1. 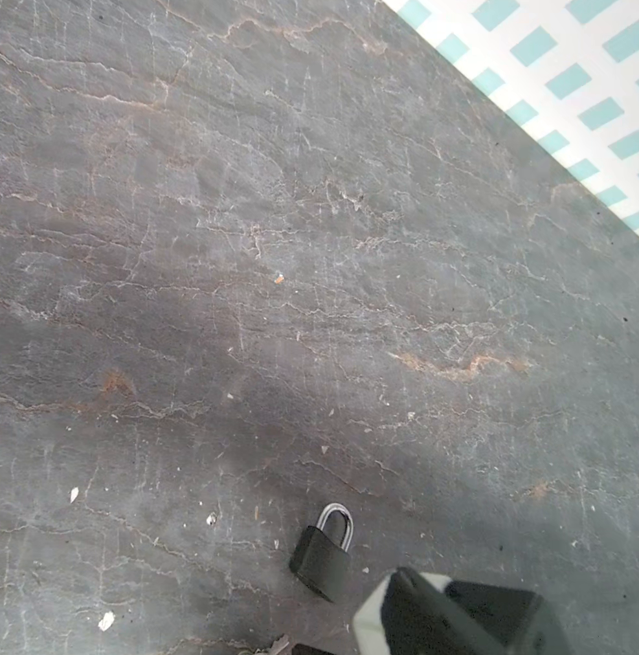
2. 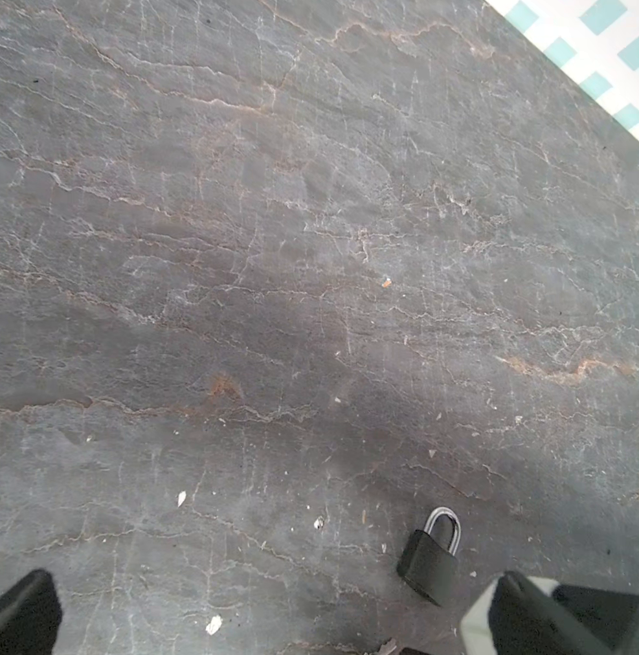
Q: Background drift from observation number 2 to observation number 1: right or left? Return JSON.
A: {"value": "left"}
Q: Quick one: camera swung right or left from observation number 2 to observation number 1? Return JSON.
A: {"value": "right"}
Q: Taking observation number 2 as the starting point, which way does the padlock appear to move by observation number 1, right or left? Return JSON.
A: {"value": "left"}
